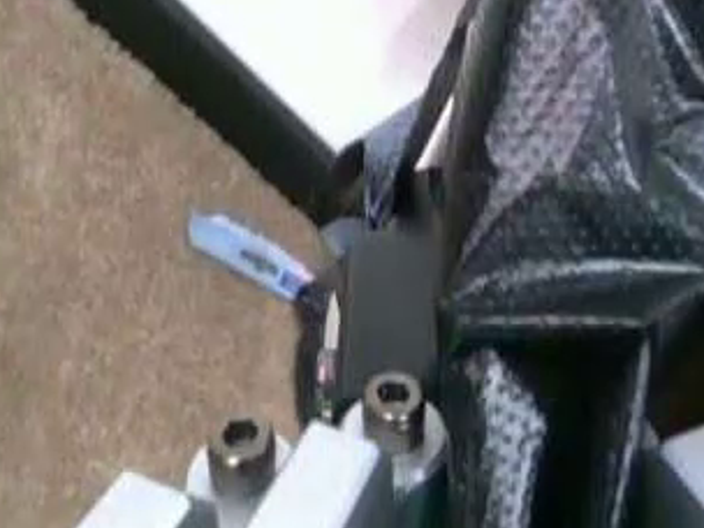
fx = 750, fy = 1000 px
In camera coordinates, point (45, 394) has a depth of 399 mm.
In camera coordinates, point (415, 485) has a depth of 92 mm.
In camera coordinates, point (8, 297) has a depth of 398 mm.
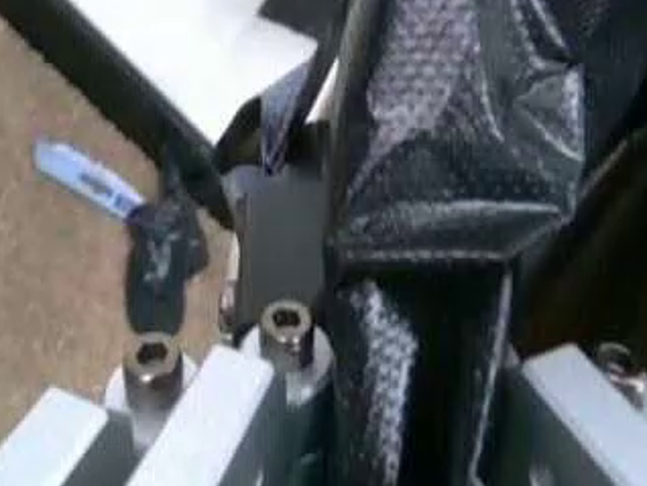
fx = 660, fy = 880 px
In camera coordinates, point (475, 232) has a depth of 89 mm.
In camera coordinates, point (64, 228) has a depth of 483 mm.
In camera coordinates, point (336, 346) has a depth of 93 mm.
